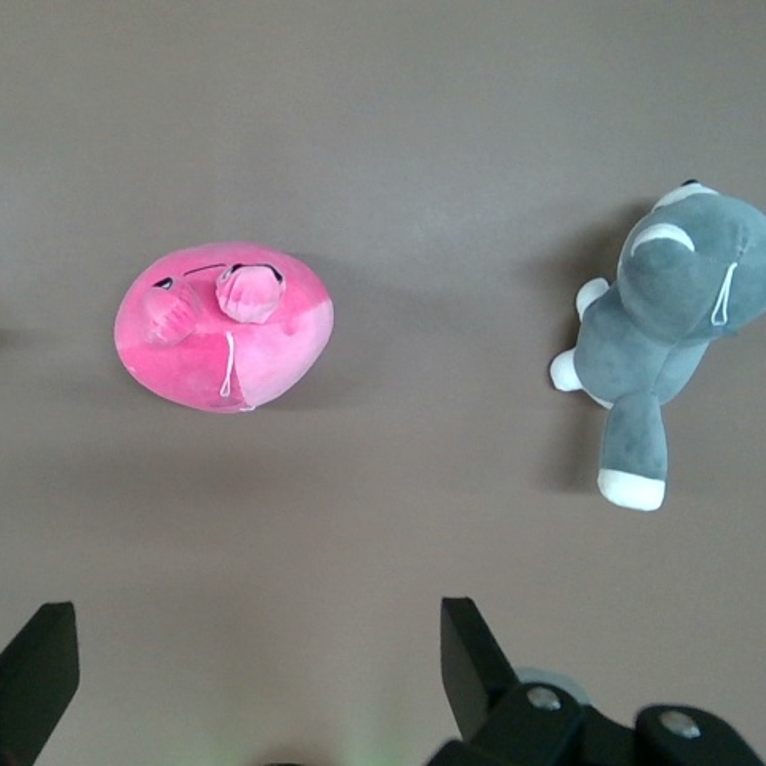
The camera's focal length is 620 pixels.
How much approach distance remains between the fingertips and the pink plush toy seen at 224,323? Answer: 0.316 m
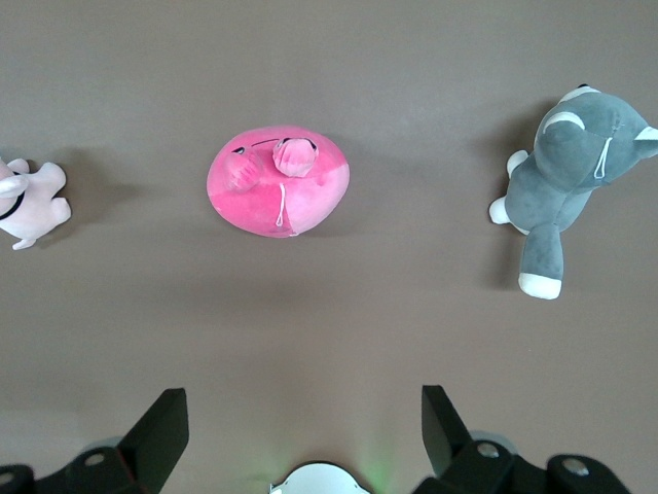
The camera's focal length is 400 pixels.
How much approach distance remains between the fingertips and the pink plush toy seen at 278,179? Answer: 0.313 m
